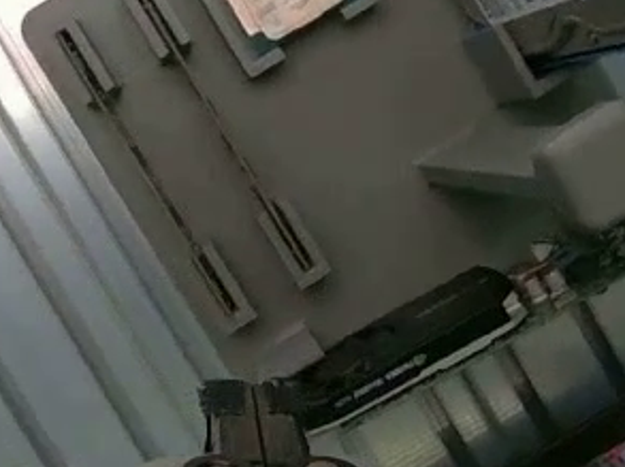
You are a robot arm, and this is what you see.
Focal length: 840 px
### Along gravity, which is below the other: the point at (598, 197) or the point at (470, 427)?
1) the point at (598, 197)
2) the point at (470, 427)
2)

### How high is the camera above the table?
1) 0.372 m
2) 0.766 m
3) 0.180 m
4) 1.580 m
1)

